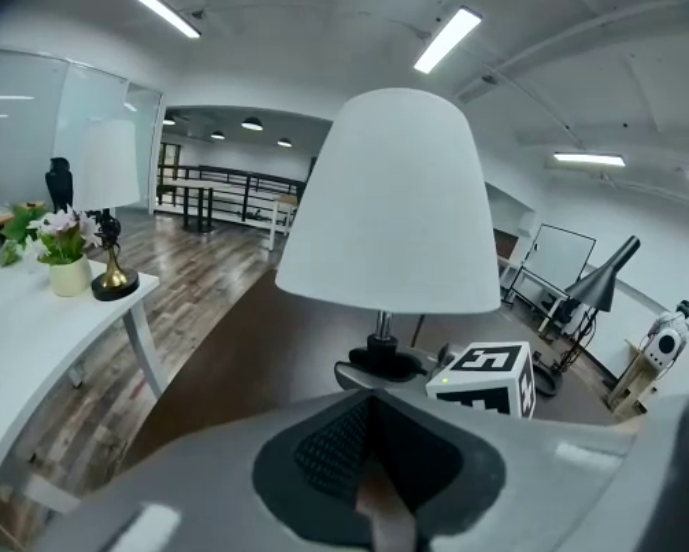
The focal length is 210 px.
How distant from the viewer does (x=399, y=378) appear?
0.196 meters

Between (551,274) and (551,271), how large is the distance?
46mm

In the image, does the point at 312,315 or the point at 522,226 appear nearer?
the point at 312,315

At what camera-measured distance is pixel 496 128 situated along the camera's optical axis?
2.689 metres

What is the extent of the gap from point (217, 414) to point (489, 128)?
4.620 meters

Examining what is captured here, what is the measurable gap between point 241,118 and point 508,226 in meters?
6.291

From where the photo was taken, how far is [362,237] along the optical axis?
117 millimetres

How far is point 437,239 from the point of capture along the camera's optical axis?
0.111 m

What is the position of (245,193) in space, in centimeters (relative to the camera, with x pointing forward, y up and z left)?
(333.8, 141.8, 170.8)

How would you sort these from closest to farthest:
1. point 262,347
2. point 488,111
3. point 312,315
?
1. point 262,347
2. point 312,315
3. point 488,111

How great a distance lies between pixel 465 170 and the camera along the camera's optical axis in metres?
0.124

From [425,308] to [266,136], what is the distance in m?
5.008

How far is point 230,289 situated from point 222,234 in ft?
5.316

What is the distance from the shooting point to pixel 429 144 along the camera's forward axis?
4.64 inches

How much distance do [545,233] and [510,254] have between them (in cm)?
158.0

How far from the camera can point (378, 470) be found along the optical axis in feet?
0.657

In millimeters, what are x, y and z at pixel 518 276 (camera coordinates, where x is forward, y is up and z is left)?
(3066, 42, -3202)

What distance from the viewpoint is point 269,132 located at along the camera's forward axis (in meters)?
3.768

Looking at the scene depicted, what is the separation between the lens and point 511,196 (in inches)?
128.13

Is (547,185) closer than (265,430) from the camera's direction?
No

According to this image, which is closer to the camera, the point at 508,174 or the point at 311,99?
the point at 311,99

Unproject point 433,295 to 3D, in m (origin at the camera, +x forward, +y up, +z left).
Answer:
(0.109, -0.011, -0.050)

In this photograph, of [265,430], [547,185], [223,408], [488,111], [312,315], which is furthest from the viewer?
[547,185]
